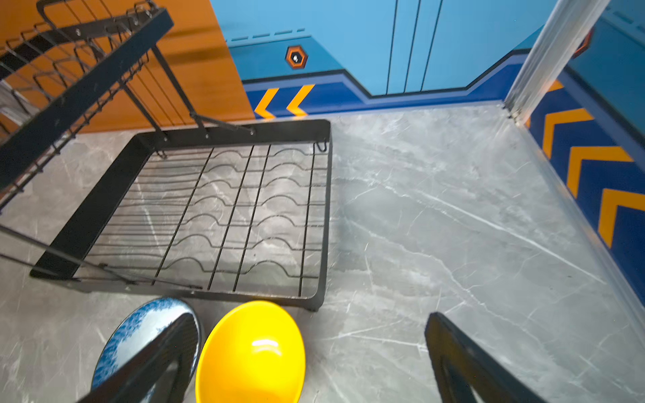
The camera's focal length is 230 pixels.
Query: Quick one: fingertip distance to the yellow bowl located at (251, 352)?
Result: 22.0 cm.
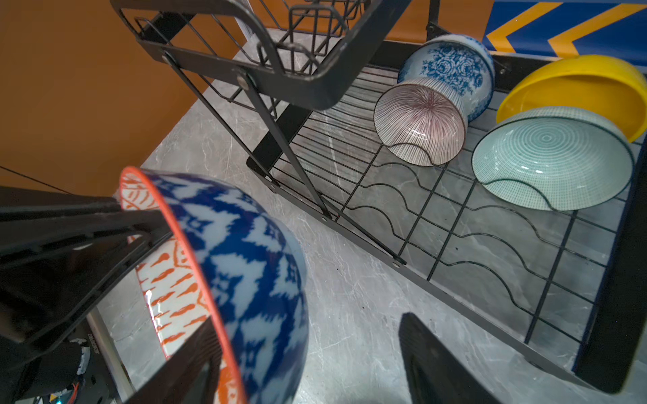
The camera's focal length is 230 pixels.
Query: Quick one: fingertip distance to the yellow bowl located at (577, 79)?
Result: 32.6 cm.
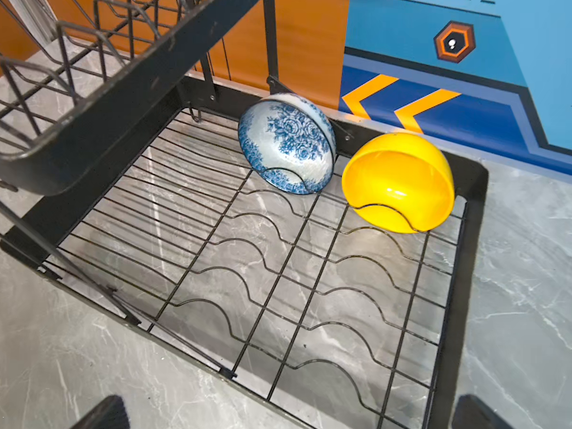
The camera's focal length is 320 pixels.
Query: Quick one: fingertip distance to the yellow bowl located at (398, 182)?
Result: 30.0 cm.
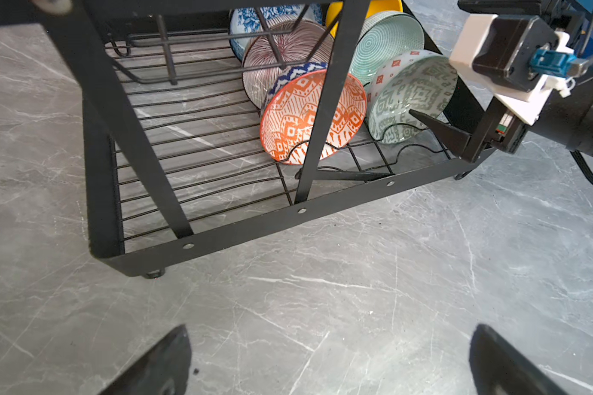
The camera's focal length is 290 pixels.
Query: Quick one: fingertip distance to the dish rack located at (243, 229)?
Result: 18.7 cm.
